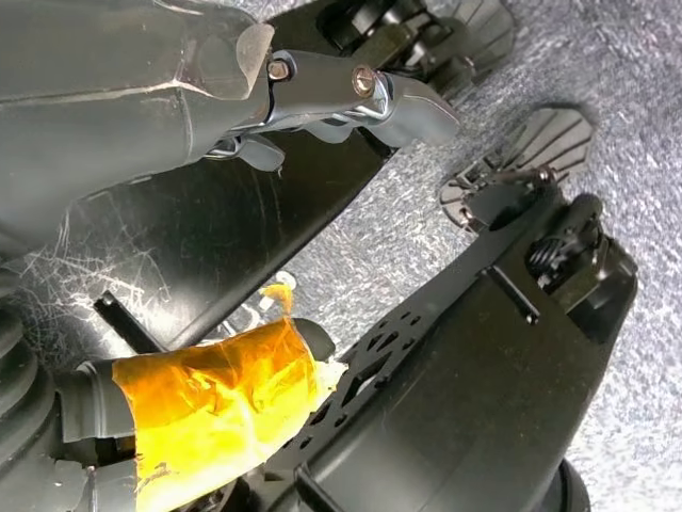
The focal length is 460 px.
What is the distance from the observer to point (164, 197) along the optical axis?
0.191 m

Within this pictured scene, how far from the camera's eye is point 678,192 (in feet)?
1.928

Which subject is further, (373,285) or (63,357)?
(373,285)

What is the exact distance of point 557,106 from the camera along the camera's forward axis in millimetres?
595

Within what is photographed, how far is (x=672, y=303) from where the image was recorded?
662 millimetres

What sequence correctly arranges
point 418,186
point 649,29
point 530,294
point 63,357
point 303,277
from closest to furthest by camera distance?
point 63,357 → point 530,294 → point 649,29 → point 418,186 → point 303,277

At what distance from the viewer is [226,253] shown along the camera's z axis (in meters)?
0.195

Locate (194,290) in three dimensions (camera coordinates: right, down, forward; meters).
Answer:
(-0.061, 0.015, 0.192)

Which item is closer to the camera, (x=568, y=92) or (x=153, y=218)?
(x=153, y=218)

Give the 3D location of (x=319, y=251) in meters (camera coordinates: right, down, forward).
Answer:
(-0.043, -0.009, 0.898)

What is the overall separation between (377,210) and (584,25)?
0.389 meters

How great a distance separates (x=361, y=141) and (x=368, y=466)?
0.152 meters

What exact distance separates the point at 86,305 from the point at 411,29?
21.2cm

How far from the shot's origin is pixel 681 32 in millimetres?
508

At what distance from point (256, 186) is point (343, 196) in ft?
0.136

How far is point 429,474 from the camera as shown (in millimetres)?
208

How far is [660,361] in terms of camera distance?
0.715m

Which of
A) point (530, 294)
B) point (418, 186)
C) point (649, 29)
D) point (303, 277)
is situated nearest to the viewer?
point (530, 294)

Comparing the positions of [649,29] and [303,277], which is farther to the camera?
[303,277]

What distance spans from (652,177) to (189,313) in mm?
626

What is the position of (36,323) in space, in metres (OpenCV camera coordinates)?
(-0.127, 0.028, 0.188)

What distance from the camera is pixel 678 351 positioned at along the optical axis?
0.695 meters

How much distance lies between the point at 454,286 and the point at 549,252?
6.6cm
